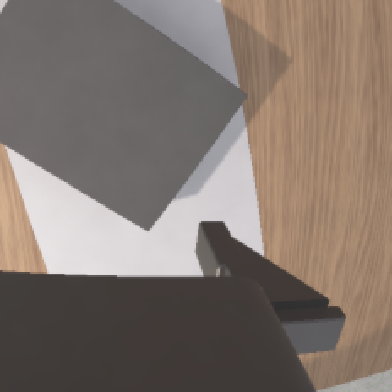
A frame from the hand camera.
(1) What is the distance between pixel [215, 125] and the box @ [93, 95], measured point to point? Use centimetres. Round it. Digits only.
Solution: 12
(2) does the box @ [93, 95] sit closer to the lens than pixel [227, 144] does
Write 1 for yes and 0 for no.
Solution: 1
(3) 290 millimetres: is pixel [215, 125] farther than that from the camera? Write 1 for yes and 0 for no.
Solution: 1
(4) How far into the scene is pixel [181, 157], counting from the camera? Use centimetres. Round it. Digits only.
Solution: 45
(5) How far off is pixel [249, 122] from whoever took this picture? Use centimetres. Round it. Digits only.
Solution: 52
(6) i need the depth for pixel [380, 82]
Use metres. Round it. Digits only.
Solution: 0.54
